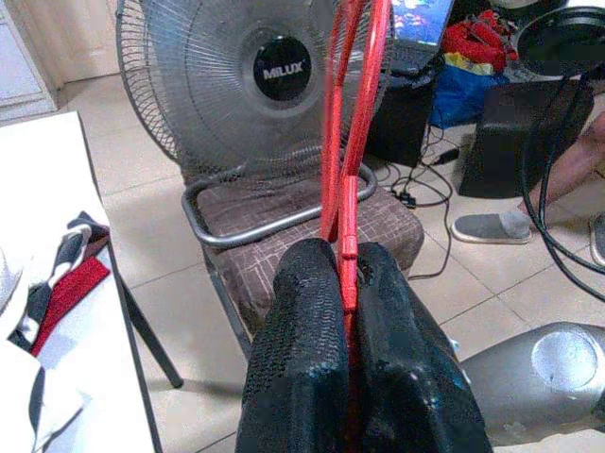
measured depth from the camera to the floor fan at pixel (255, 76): 0.601 metres.
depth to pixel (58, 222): 0.343 metres.
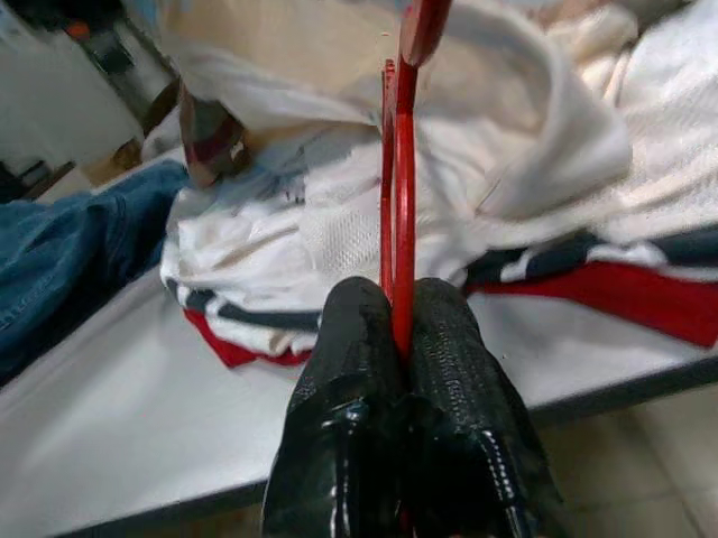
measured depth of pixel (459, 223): 0.196 metres.
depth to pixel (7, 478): 0.263 metres.
